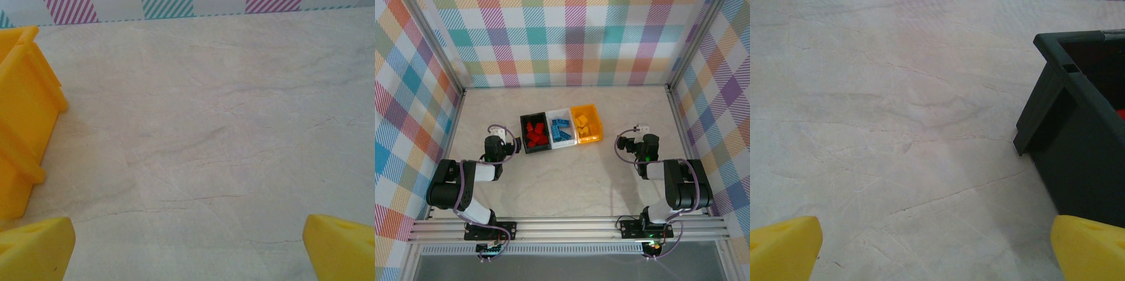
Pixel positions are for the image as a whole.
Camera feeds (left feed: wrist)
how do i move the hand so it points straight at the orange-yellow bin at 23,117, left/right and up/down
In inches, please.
left 5.2 and up 0.3
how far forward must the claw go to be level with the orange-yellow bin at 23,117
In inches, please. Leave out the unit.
4.2
